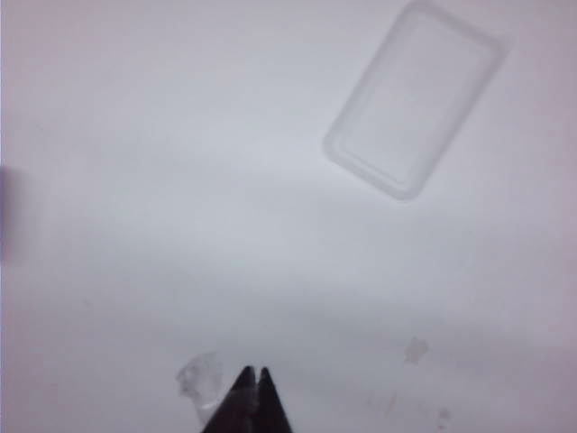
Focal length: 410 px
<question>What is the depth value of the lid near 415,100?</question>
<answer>10.7in.</answer>
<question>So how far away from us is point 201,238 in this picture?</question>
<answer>11.1in.</answer>
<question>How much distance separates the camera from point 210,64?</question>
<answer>11.2in.</answer>
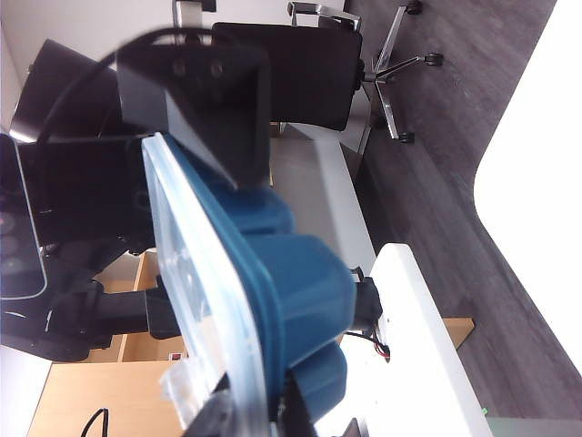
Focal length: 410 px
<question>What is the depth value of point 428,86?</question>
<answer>73.9in.</answer>
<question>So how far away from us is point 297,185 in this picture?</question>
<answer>89.2in.</answer>
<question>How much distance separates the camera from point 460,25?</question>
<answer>64.9in.</answer>
